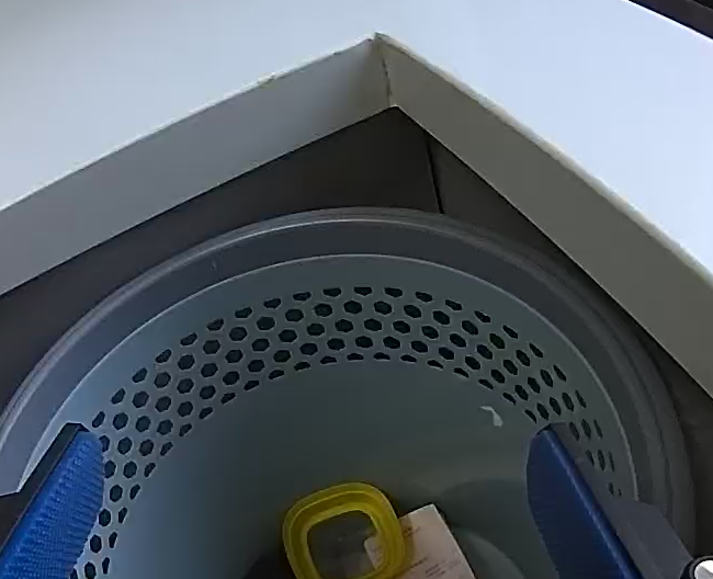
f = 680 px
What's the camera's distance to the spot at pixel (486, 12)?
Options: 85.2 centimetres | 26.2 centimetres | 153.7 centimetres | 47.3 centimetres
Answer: 26.2 centimetres
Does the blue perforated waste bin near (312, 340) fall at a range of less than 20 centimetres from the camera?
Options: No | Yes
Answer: No
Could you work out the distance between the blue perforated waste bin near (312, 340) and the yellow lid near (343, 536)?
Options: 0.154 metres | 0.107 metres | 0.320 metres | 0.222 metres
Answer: 0.154 metres
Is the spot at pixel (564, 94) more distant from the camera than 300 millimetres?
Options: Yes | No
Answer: No
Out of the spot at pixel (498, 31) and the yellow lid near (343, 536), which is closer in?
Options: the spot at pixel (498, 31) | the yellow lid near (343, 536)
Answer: the spot at pixel (498, 31)
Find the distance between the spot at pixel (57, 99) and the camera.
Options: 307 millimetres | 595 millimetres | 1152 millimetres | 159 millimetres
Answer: 307 millimetres
